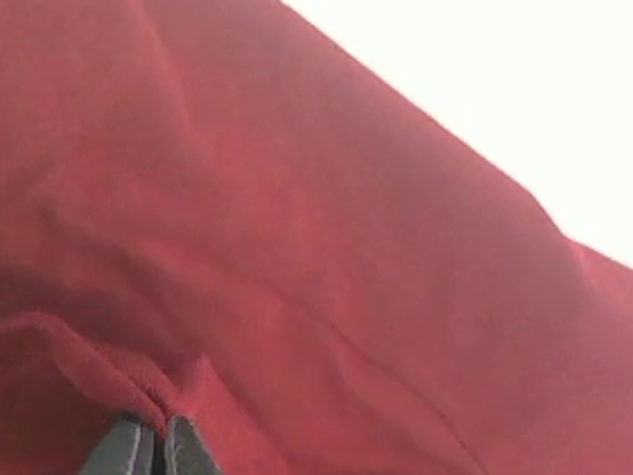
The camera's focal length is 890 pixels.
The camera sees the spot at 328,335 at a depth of 214 millimeters.
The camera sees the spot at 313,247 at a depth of 200 millimeters.
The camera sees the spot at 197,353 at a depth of 196 millimeters.
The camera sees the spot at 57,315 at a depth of 167 millimeters.
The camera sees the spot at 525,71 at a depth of 228 millimeters.
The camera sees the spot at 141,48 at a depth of 150 millimeters.
